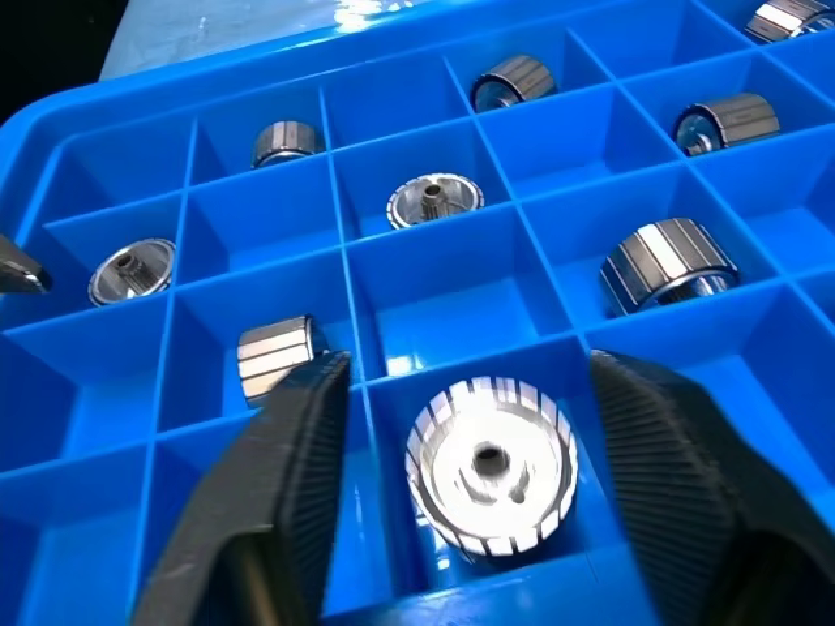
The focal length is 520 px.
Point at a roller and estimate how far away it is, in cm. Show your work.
Pixel: (492, 466)
Endpoints: (491, 377), (491, 557)
Size in the image = 557 - 377 = 180 px
Actual size ≈ 4.1 cm
Distance = focal length * actual size / size in the image = 520 * 4.1 / 180 = 11.8 cm
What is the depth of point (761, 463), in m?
0.066
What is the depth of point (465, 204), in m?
0.178
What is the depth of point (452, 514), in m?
0.115
